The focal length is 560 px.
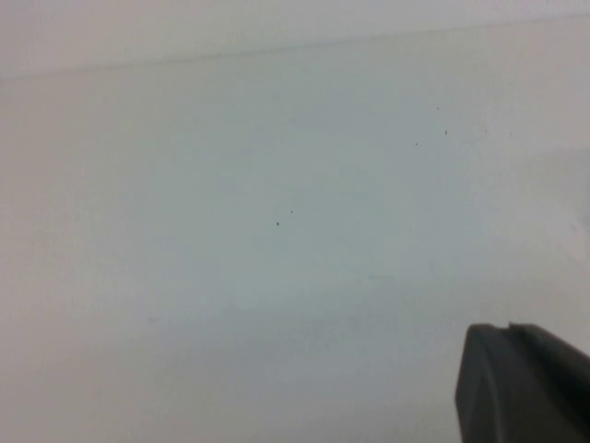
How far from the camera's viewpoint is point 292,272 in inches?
12.70

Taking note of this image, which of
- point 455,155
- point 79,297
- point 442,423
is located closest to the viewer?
point 442,423

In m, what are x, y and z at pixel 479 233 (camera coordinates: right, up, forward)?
(0.109, -0.004, 0.336)

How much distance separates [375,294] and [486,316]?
57 mm

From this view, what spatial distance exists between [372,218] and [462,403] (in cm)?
24.2

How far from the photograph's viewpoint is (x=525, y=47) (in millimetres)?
516

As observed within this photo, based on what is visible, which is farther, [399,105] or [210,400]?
[399,105]

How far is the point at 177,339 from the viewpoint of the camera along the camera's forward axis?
292mm

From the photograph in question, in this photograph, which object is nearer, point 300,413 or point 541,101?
point 300,413

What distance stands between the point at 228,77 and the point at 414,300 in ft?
1.00

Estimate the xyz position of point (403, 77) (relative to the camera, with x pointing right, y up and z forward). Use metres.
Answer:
(0.092, 0.130, 0.491)

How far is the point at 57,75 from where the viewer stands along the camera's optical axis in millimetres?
533

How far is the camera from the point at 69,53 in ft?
1.71

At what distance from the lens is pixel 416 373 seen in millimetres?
268

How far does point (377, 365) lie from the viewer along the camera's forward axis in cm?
27.2

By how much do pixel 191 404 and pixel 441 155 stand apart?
0.24 metres

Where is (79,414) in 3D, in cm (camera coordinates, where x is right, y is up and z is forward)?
(-10.1, -8.7, 26.3)

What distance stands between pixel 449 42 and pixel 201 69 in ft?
0.77

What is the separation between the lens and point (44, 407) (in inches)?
10.52

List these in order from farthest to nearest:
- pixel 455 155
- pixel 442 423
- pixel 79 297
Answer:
pixel 455 155, pixel 79 297, pixel 442 423

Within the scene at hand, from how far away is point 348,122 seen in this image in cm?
44.3

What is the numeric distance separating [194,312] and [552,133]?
28.6 cm

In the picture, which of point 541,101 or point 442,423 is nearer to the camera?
point 442,423
